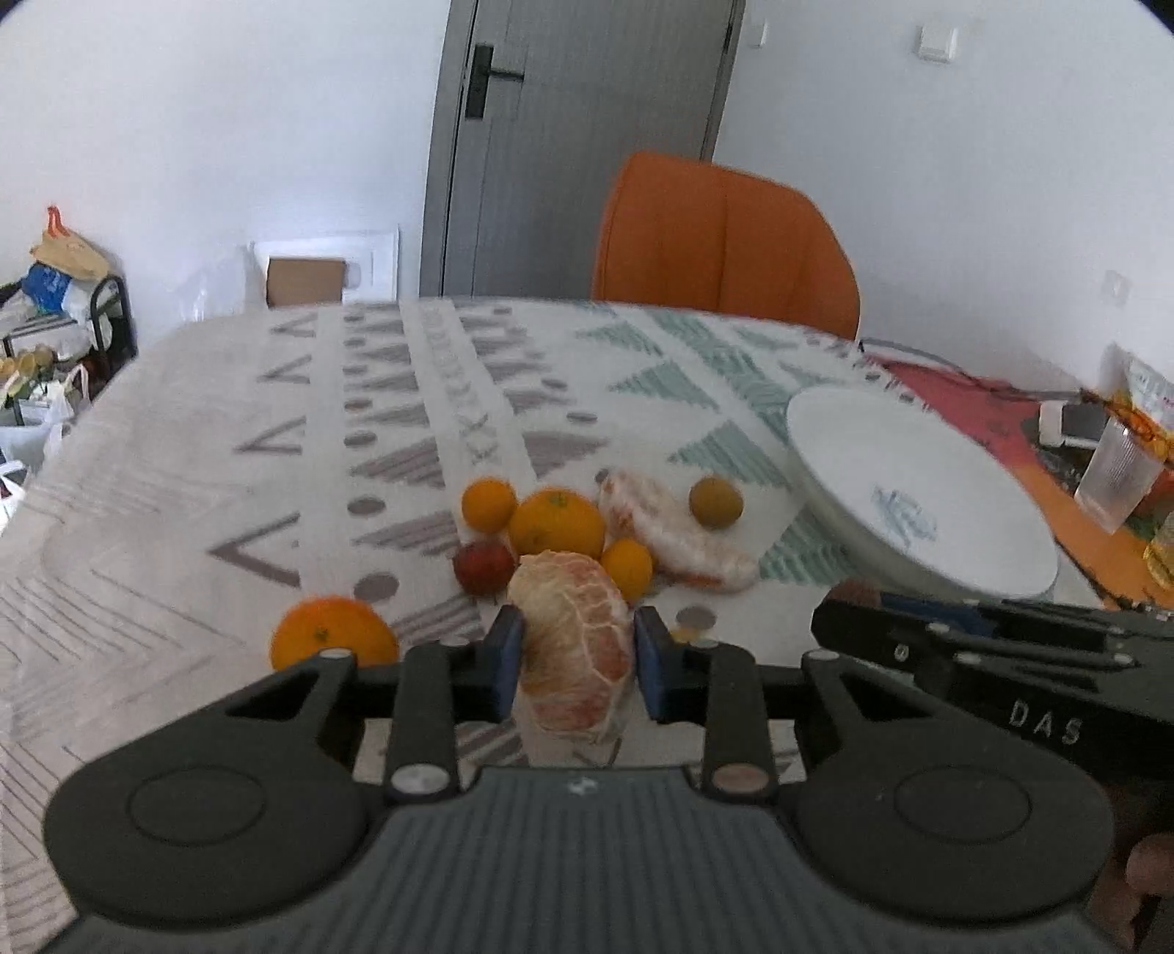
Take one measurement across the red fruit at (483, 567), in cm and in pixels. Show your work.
Physical size ≈ 2.5 cm
Opposite edges: (461, 587), (507, 546)
Size in the image = √((507 - 461)² + (587 - 546)²) = 62 px
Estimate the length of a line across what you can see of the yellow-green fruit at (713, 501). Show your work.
Physical size ≈ 2.8 cm
Opposite edges: (695, 483), (735, 523)
Size in the image = √((735 - 695)² + (523 - 483)²) = 57 px
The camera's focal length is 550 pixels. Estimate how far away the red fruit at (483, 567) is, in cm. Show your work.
Distance = focal length · physical size / size in the image = 550 · 2.5 / 62 = 22.2 cm
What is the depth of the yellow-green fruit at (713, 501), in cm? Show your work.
Distance = focal length · physical size / size in the image = 550 · 2.8 / 57 = 27.0 cm
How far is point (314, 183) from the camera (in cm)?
125.6
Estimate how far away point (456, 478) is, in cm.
26.7
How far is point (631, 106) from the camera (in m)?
1.376
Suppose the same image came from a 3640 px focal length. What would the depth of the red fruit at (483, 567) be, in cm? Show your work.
Distance = focal length · physical size / size in the image = 3640 · 2.5 / 62 = 146.8 cm
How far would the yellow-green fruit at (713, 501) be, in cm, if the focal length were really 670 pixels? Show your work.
Distance = focal length · physical size / size in the image = 670 · 2.8 / 57 = 32.9 cm
